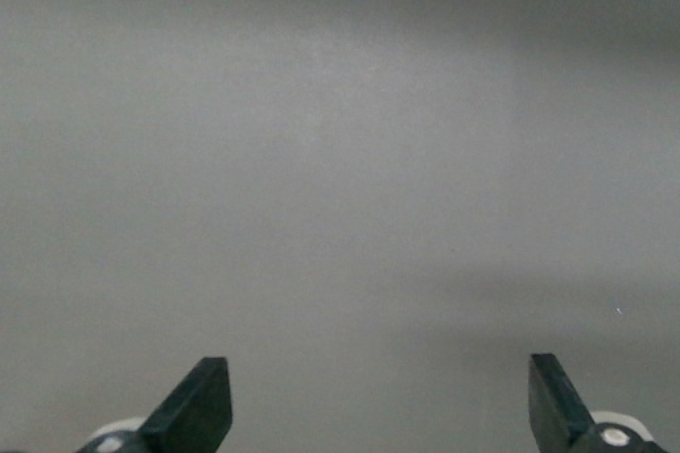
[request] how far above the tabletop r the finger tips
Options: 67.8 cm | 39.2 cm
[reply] 39.2 cm
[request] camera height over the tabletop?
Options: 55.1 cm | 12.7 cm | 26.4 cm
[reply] 55.1 cm
